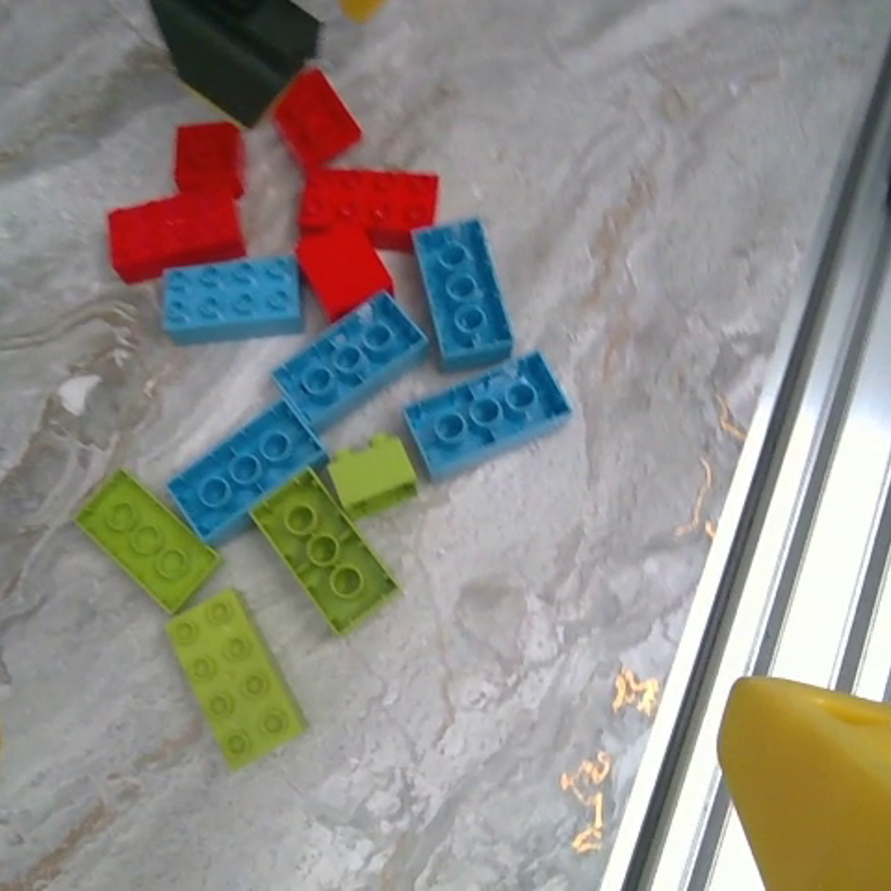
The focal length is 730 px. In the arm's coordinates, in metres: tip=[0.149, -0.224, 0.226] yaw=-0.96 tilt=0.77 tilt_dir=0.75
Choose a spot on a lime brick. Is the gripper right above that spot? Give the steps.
Lime brick: at (234, 674)
Spot straight below the gripper: (427, 697)
Offset right in the image ≈ -0.075 m
Offset up in the image ≈ 0.008 m
Image right, in the arm's axes = (cos(yaw), sin(yaw)) = (cos(-0.96), sin(-0.96)) = (0.574, -0.819)
Image up, in the arm's axes = (-sin(yaw), cos(yaw)) = (0.819, 0.574)
Move = offset right × image right + offset up × image up = -0.075 × (0.574, -0.819) + 0.008 × (0.819, 0.574) = (-0.036, 0.066) m
Goal = tip + move = (0.149, -0.224) + (-0.036, 0.066) = (0.113, -0.158) m
Length of the move = √((-0.036)² + 0.066²) = 0.075 m
Lined up (within 0.02 m)? 0.075 ≥ 0.02, so no
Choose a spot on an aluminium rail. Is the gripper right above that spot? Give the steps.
Aluminium rail: at (838, 483)
Spot straight below the gripper: (427, 697)
Offset right in the image ≈ 0.173 m
Offset up in the image ≈ 0.085 m
Image right, in the arm's axes = (cos(yaw), sin(yaw)) = (cos(-0.96), sin(-0.96)) = (0.574, -0.819)
Image up, in the arm's axes = (-sin(yaw), cos(yaw)) = (0.819, 0.574)
Move = offset right × image right + offset up × image up = 0.173 × (0.574, -0.819) + 0.085 × (0.819, 0.574) = (0.169, -0.093) m
Goal = tip + move = (0.149, -0.224) + (0.169, -0.093) = (0.318, -0.317) m
Length of the move = √(0.169² + (-0.093)²) = 0.193 m
Lined up (within 0.02 m)? 0.193 ≥ 0.02, so no
